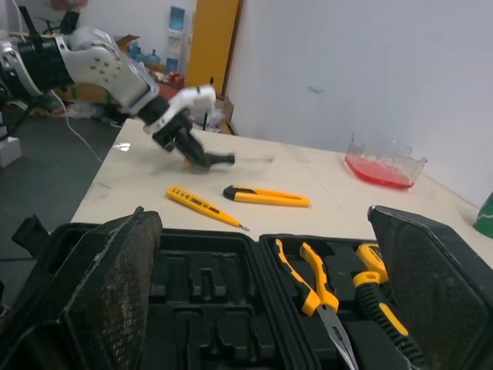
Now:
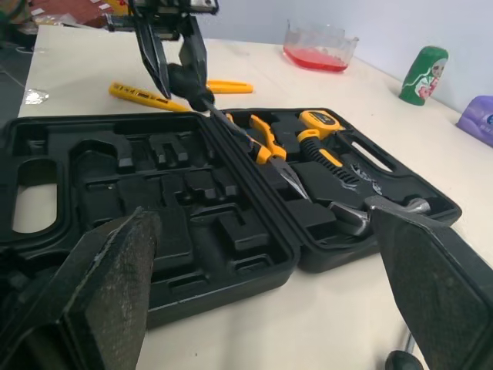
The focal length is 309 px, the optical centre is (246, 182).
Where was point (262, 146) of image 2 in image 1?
[311, 290]
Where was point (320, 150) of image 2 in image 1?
[380, 305]
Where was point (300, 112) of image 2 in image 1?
[358, 245]
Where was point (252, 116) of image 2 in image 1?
[304, 244]
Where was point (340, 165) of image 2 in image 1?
[406, 333]
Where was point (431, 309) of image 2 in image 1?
on the gripper
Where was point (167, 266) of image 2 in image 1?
out of view
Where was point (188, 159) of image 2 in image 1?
[225, 293]
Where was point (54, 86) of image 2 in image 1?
[119, 181]
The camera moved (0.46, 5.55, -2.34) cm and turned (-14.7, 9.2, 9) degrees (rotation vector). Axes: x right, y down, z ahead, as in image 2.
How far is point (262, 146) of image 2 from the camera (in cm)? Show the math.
Same point in image 1: (311, 290)
Lens distortion: small
Corrected for the turn = (311, 290) rotated by (14.7, -9.2, -9) degrees = (267, 199)
Disparity in y = 199 - 146 = 53 px
Pixels from centre = 199 - 182 = 17 px
Depth = (focal length · move down - pixels from centre · move ahead) / disparity = (309 · 5.55 - 17 · (-2.34)) / 53 = (1714.95 - (-39.78)) / 53 = 1754.73 / 53 = 33.1 cm
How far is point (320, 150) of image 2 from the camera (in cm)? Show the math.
Same point in image 1: (380, 305)
Lens distortion: small
Corrected for the turn = (380, 305) rotated by (14.7, -9.2, -9) degrees = (328, 200)
Disparity in y = 200 - 150 = 50 px
Pixels from centre = 200 - 182 = 18 px
Depth = (focal length · move down - pixels from centre · move ahead) / disparity = (309 · 5.55 - 18 · (-2.34)) / 50 = (1714.95 - (-42.12)) / 50 = 1757.07 / 50 = 35.1 cm
